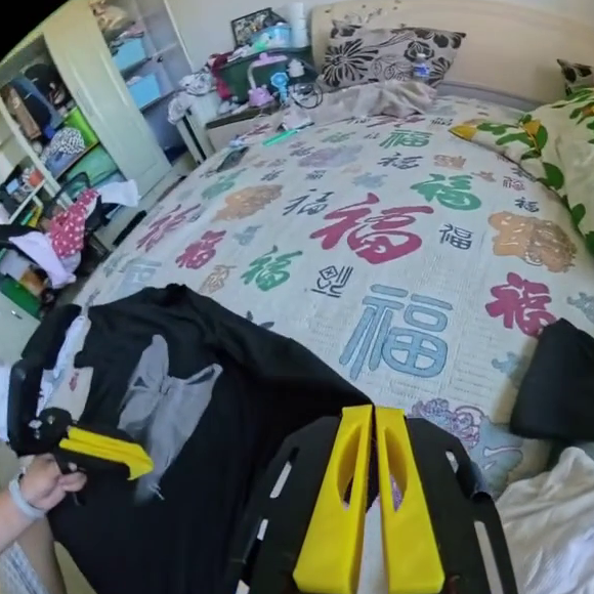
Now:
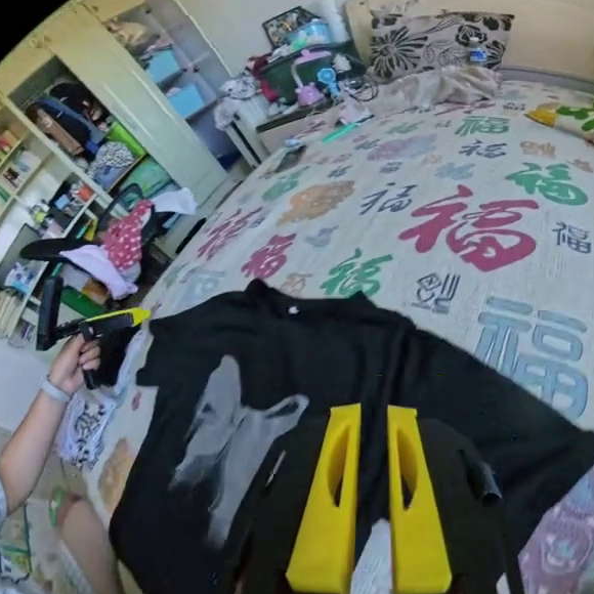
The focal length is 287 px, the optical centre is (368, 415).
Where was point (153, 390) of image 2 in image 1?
[89, 371]
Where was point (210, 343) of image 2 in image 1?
[141, 328]
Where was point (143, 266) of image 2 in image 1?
[83, 256]
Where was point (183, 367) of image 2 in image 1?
[119, 347]
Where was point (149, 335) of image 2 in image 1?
[87, 321]
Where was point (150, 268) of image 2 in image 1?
[88, 259]
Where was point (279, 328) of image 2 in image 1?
[203, 311]
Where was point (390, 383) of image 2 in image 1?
[284, 352]
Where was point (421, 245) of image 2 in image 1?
[326, 243]
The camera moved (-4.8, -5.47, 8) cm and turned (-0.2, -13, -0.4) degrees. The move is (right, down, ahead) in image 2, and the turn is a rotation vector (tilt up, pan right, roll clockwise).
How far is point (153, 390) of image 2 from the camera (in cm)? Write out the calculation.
Same point in image 1: (89, 371)
Lens distortion: too large to triangulate
Depth ≈ 51.1 cm
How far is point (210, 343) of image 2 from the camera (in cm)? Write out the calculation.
Same point in image 1: (141, 328)
Lens distortion: too large to triangulate
Depth ≈ 46.7 cm
